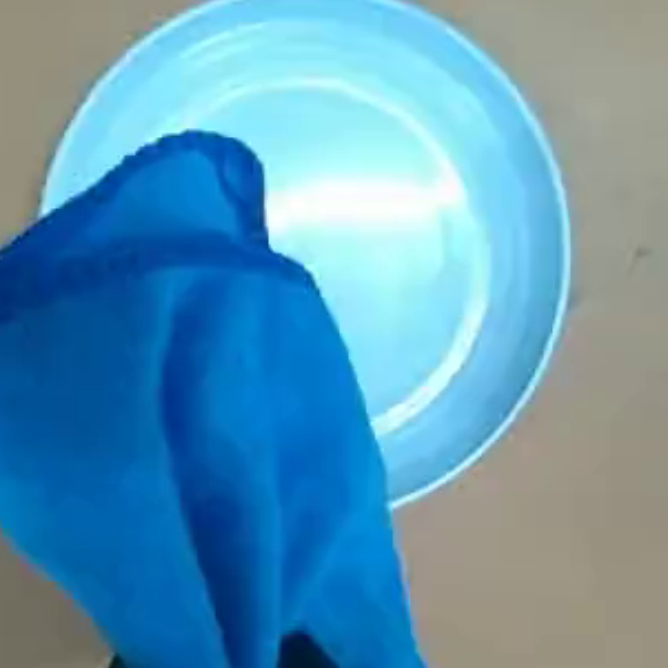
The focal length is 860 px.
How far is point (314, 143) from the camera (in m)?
0.328
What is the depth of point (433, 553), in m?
0.369
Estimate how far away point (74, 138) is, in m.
0.305
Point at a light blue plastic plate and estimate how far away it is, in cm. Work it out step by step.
Pixel: (416, 198)
Edge pixels: (147, 36), (543, 365)
Span in pixels = √((543 − 147)² + (365 − 36)²) = 515 px
Real span ≈ 18.9 cm
Depth = focal length × real span / span in pixels = 860 × 18.9 / 515 = 31.6 cm
